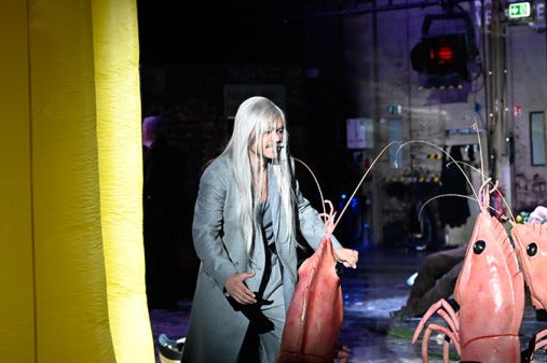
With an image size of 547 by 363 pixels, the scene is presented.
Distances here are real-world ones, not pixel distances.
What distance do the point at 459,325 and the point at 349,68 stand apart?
49.9ft

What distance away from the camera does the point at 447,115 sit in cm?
1872

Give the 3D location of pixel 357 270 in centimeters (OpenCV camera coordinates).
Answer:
(109, 116, 1565)

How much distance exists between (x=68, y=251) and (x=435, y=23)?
1331 centimetres

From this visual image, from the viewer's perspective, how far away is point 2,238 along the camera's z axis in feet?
19.8

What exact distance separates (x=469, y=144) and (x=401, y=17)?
2369 mm

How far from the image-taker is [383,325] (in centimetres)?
1014

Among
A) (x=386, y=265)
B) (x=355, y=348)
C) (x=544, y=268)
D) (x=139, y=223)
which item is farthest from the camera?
(x=386, y=265)

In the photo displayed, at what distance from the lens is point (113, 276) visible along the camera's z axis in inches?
284

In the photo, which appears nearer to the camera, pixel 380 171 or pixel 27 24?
pixel 27 24

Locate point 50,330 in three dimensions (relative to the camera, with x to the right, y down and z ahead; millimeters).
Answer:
(-1119, 747, 6088)

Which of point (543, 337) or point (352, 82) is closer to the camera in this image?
point (543, 337)

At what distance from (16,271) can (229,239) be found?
131 centimetres

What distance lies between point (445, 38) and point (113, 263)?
11.4m

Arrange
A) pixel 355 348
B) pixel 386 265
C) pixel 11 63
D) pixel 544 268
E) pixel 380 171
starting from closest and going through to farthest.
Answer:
pixel 544 268, pixel 11 63, pixel 355 348, pixel 386 265, pixel 380 171

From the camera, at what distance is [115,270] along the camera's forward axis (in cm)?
722

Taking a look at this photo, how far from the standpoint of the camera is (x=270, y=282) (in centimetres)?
533

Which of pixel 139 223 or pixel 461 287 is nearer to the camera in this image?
pixel 461 287

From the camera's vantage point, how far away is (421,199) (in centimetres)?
1895

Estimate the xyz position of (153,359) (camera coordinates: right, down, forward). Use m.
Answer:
(-0.74, 1.11, 7.52)

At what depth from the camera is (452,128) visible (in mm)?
18674

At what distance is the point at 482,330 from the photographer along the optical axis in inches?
186

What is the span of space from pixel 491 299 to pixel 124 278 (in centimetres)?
306
